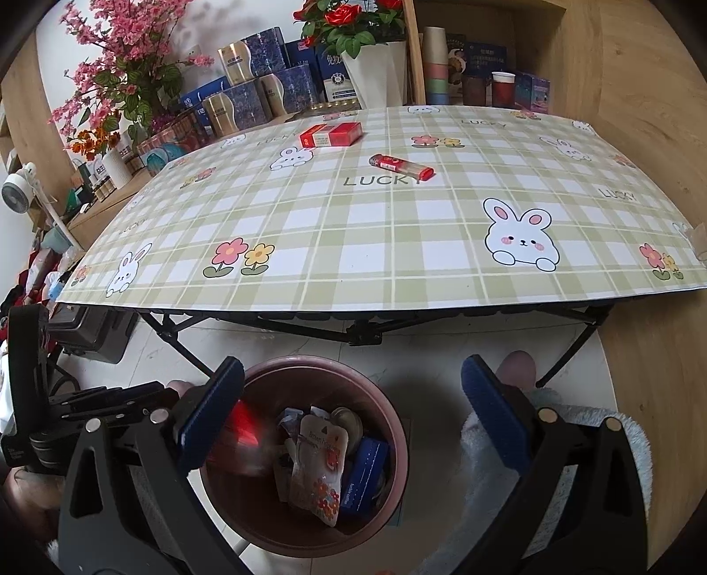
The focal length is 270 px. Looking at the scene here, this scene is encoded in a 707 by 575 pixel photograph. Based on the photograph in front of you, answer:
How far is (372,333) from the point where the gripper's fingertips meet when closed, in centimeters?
25.6

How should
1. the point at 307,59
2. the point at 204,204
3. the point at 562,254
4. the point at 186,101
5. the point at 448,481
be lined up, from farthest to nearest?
the point at 186,101 > the point at 307,59 > the point at 448,481 > the point at 204,204 > the point at 562,254

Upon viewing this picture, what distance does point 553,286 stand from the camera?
0.550 ft

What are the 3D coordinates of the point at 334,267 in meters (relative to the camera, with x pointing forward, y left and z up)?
(0.217, 0.016, 0.012)

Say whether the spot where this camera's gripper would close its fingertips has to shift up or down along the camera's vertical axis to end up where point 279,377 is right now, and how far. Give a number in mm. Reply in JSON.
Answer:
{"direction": "down", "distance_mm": 94}

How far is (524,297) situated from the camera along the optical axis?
16.8 centimetres

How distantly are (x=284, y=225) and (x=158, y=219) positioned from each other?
0.936 ft

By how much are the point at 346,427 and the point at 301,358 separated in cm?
15.5

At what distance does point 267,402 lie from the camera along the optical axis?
1.236 feet

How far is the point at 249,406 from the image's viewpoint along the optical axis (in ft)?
1.158

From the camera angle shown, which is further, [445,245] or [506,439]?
[445,245]

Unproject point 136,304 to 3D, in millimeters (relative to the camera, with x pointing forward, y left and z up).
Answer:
(236, 247, -23)

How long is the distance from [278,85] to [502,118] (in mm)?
689

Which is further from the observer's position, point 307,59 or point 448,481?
point 307,59

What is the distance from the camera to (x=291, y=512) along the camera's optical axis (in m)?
0.314

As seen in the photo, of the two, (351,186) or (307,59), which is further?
(307,59)

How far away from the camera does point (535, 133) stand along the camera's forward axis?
0.372 meters

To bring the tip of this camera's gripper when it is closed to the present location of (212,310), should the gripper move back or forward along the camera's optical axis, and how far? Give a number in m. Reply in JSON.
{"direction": "forward", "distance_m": 0.080}

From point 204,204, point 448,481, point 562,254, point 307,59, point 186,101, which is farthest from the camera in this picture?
point 186,101

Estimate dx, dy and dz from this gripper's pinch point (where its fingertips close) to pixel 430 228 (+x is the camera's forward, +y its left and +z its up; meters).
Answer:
(0.101, -0.066, 0.085)

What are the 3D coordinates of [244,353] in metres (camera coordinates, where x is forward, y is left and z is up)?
(0.758, 0.329, -0.210)

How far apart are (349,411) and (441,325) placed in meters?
0.410

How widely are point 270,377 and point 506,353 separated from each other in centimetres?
59.8

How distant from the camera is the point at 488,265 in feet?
0.633

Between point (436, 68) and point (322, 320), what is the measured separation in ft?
2.203

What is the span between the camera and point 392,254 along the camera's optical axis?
0.217 m

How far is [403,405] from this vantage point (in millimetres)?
601
